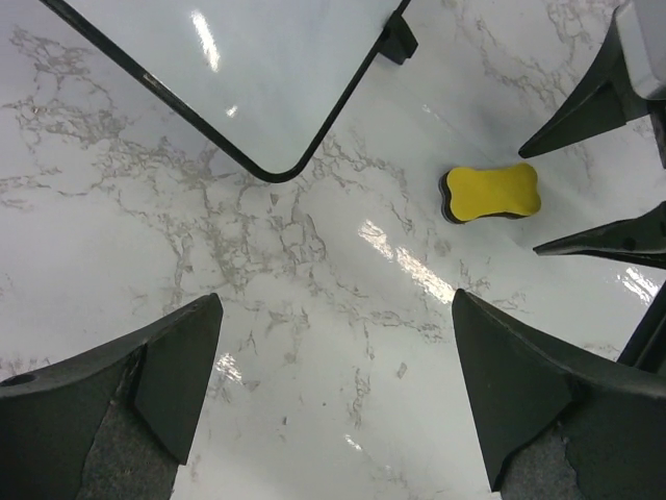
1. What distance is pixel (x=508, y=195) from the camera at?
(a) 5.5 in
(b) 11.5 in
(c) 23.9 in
(b) 11.5 in
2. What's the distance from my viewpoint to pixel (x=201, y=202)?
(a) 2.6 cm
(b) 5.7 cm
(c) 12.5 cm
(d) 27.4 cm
(d) 27.4 cm
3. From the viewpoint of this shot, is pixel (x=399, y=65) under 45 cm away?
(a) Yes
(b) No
(a) Yes
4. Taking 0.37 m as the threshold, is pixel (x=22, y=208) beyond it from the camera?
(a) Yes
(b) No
(b) No
